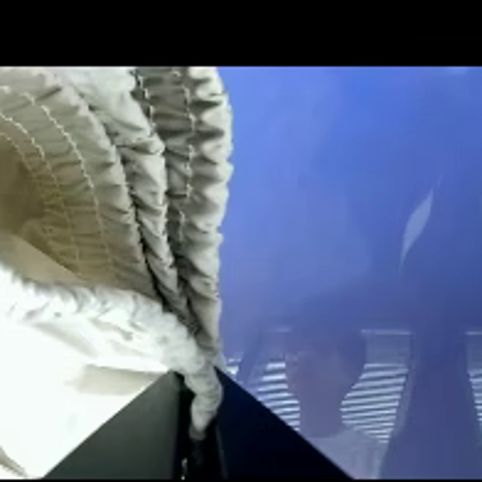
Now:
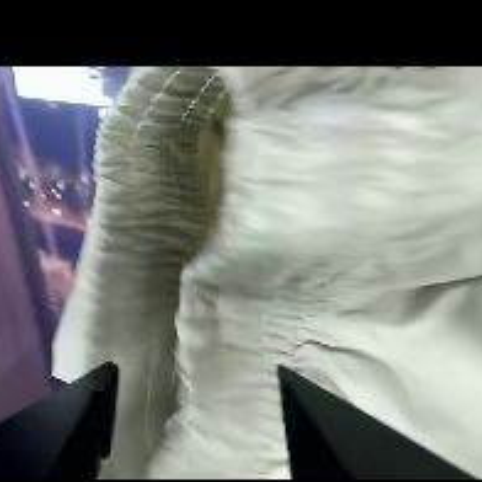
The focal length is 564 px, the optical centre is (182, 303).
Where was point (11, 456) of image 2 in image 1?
on the gripper
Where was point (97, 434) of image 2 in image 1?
on the gripper
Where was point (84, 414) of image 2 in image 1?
on the gripper
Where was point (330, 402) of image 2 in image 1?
on the gripper
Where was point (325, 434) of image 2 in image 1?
on the gripper
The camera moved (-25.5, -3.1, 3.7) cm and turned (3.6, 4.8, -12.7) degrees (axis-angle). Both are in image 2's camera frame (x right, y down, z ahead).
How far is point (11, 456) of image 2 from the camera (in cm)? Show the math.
Match in image 1: it moves with the camera, so can't triangulate
Depth ≈ 10.3 cm
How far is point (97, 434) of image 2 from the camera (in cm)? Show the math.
Match in image 1: it moves with the camera, so can't triangulate
Depth ≈ 14.4 cm
